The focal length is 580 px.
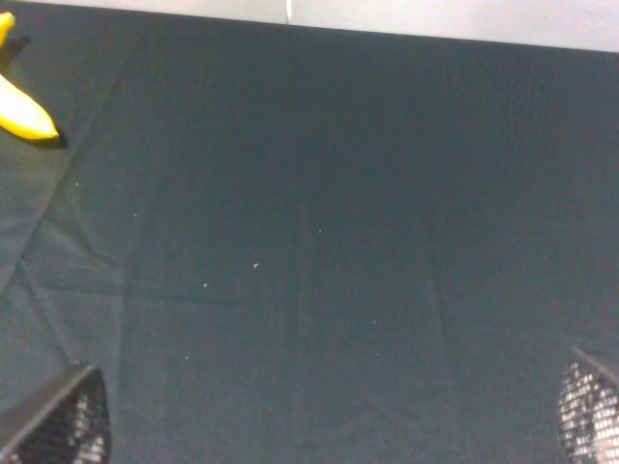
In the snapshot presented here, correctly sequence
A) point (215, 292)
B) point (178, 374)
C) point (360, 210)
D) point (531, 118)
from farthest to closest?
point (531, 118) > point (360, 210) > point (215, 292) > point (178, 374)

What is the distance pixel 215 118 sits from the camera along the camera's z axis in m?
0.554

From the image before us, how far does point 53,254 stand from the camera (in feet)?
1.460

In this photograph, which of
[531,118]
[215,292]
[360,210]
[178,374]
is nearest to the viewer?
[178,374]

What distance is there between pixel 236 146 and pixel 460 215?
0.681ft

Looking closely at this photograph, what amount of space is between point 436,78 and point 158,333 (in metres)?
0.387

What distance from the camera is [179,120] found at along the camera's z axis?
0.550 metres

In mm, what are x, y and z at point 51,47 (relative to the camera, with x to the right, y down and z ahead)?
(-267, -196, 615)

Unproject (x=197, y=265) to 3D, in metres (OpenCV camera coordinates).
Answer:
(-0.083, 0.023, 0.444)

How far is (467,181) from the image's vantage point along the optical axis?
1.684 feet

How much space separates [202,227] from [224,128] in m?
0.122

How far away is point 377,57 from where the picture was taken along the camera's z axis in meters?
0.628

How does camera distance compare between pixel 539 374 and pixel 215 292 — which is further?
pixel 215 292

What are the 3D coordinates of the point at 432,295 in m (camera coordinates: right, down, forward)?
(0.094, 0.044, 0.435)

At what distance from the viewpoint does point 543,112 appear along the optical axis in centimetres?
57.7

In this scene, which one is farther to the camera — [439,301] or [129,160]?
[129,160]

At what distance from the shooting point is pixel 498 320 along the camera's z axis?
42.3cm

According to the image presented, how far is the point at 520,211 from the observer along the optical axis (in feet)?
1.617

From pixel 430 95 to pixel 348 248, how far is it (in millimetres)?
220

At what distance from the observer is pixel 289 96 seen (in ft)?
1.903

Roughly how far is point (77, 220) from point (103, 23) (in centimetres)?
28.9

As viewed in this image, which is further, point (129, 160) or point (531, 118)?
point (531, 118)

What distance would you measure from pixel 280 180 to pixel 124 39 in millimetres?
269
